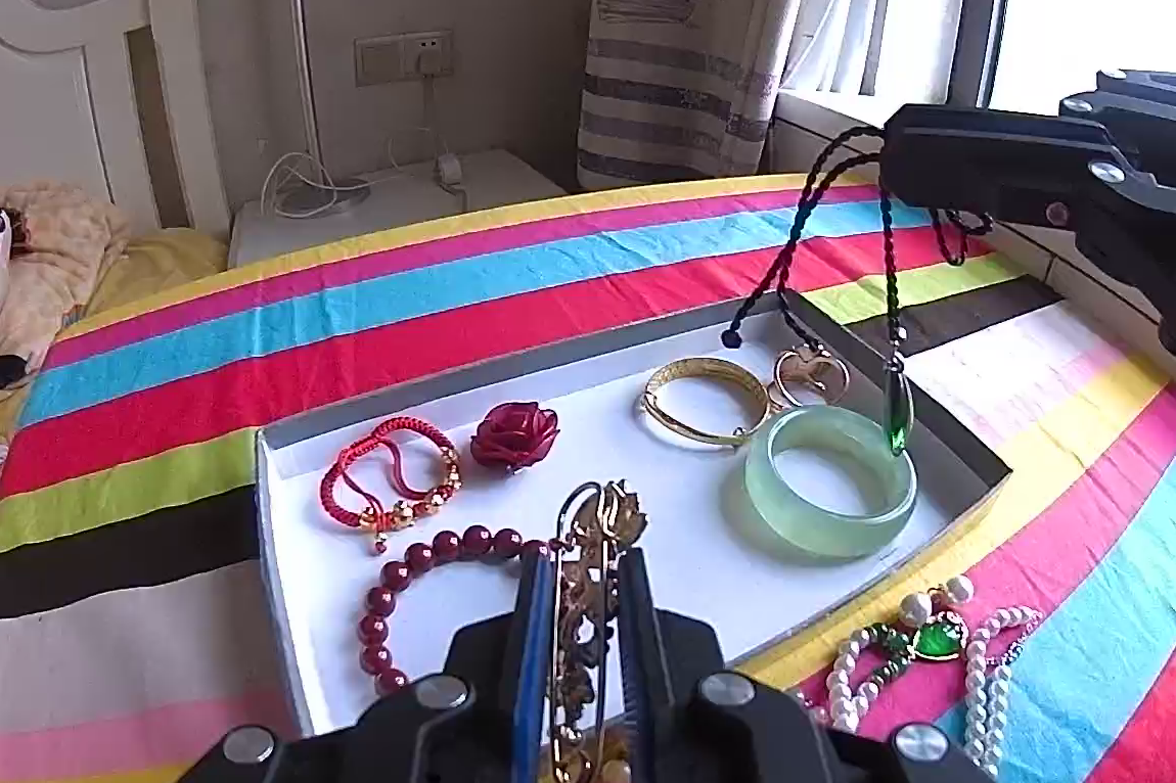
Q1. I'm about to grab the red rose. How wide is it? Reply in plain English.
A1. Edge to edge, the red rose spans 1.2 inches.

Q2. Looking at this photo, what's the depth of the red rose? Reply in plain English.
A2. The photo places the red rose at a depth of 10.2 inches.

